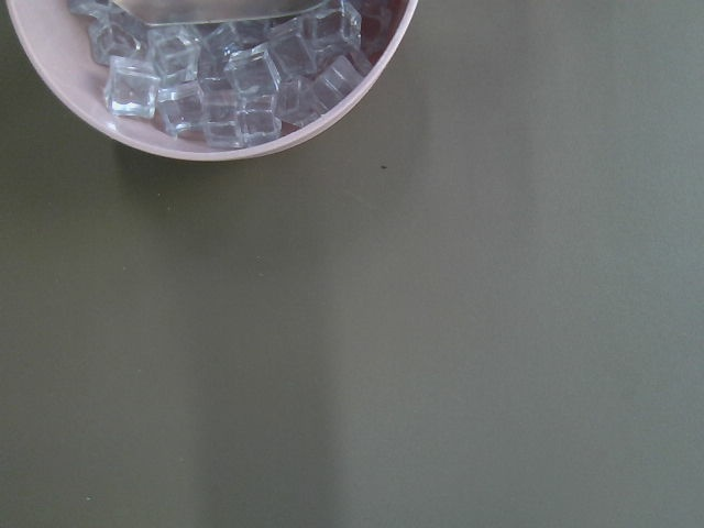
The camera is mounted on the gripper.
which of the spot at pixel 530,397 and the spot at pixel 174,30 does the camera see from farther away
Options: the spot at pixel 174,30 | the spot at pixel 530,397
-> the spot at pixel 530,397
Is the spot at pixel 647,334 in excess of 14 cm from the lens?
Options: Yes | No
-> Yes
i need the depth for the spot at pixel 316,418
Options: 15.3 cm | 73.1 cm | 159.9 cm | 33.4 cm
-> 33.4 cm
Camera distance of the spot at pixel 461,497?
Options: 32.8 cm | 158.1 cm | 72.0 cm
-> 32.8 cm
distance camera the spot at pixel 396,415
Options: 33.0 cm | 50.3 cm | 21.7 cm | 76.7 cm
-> 33.0 cm
